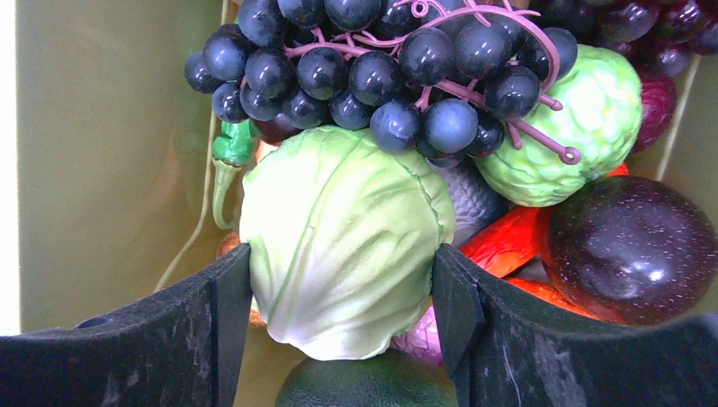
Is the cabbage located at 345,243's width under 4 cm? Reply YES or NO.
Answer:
NO
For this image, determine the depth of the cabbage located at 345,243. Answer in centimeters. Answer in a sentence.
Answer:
It's about 12.3 cm away.
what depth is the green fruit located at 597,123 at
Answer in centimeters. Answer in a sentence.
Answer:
The camera is 14.4 cm from the green fruit located at 597,123.
